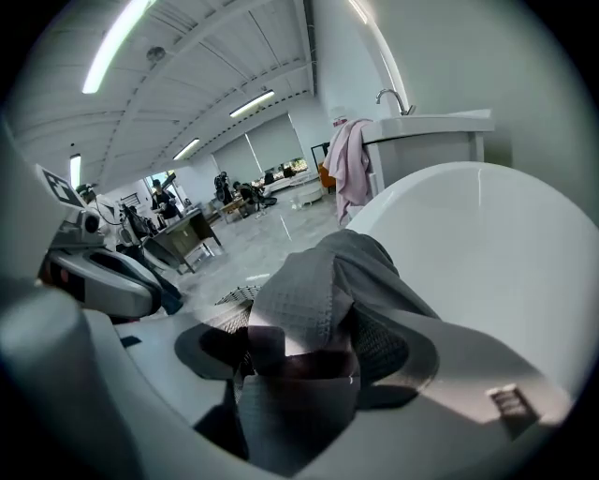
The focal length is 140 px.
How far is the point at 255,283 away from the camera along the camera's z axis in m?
1.20

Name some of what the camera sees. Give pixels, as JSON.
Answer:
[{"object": "cloth", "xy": [318, 291]}]

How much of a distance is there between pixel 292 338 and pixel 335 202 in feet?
7.63

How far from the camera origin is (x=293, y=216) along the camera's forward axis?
7.737ft

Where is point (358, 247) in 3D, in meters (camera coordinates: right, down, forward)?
(0.056, 0.011, 0.126)

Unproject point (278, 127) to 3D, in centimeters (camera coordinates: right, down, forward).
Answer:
(-67.9, -367.9, 409.3)

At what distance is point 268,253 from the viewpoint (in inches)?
62.08

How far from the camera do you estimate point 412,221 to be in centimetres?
16.2

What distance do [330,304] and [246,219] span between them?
360.0 cm

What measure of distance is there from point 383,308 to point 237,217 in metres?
4.49

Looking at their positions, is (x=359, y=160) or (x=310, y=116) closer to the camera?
(x=359, y=160)

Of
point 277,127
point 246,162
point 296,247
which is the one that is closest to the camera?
point 296,247

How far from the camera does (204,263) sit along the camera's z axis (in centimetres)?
201.9

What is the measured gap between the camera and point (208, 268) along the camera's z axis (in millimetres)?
1830

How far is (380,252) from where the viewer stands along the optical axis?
0.13 meters

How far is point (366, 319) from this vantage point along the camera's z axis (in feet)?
0.21

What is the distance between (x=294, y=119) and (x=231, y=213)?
11.762 feet

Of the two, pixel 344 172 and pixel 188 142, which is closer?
pixel 344 172
